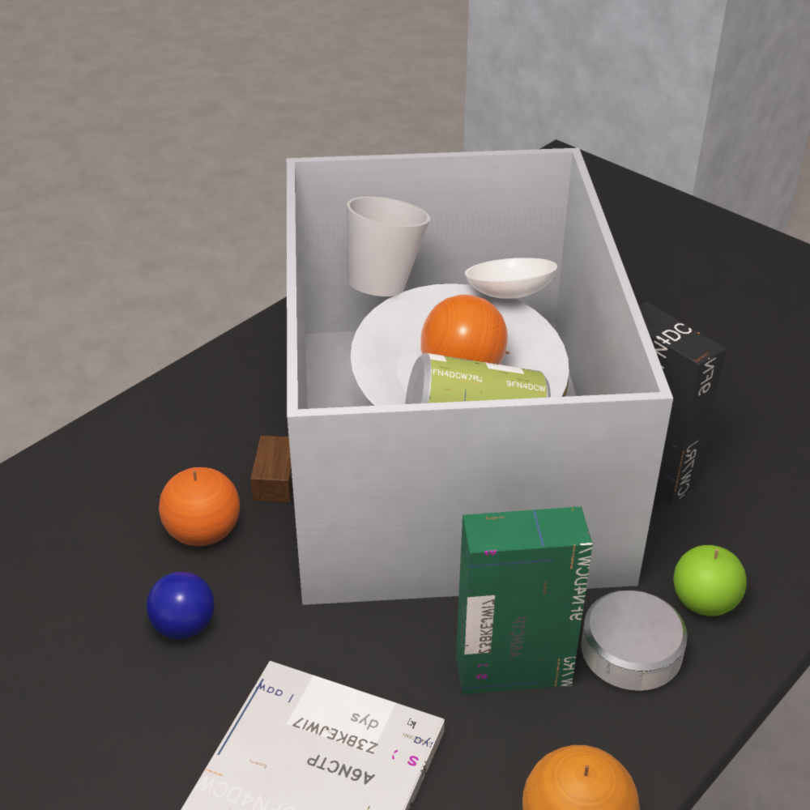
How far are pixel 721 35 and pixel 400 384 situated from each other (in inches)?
52.94

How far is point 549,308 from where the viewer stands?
1374mm

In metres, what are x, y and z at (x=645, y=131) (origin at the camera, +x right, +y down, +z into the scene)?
(0.472, -0.535, 2.386)

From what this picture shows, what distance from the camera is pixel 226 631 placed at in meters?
1.05

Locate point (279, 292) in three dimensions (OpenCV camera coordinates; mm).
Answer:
(-277, -250, 2696)

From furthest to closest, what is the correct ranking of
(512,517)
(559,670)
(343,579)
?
(343,579), (559,670), (512,517)

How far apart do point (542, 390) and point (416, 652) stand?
0.25m

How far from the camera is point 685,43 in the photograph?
2229mm

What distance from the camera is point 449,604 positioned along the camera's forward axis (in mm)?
1076

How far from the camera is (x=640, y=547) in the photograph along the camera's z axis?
1060mm

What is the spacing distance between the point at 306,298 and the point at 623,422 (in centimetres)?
48.8

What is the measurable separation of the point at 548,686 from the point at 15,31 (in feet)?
10.93

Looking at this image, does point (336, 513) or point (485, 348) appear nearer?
point (336, 513)

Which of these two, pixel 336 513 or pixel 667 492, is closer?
pixel 336 513

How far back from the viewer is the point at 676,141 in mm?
2347

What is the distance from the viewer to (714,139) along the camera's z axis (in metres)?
2.34

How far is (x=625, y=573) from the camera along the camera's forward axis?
108.1 cm
